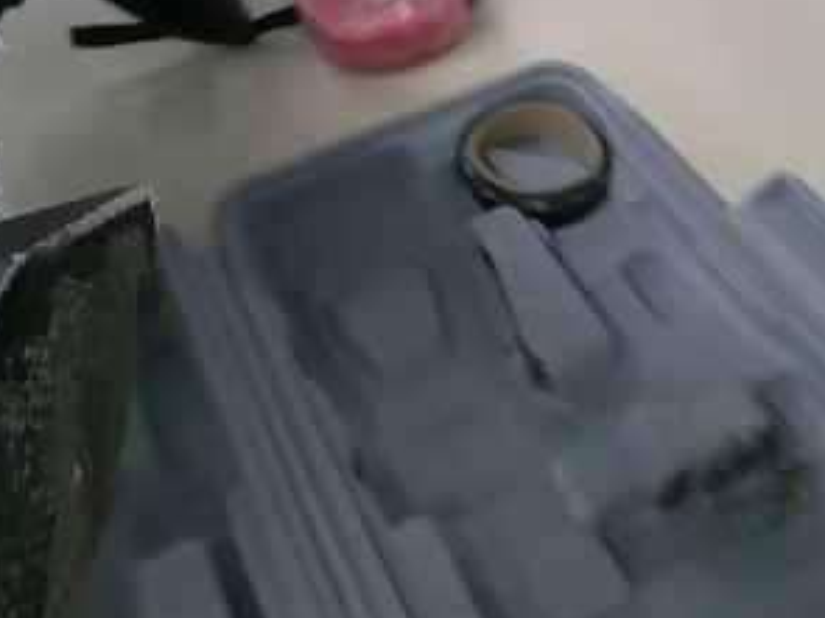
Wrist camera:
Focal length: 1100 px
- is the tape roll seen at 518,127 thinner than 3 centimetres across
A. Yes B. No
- B
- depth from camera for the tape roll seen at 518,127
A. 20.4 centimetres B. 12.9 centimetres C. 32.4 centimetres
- C
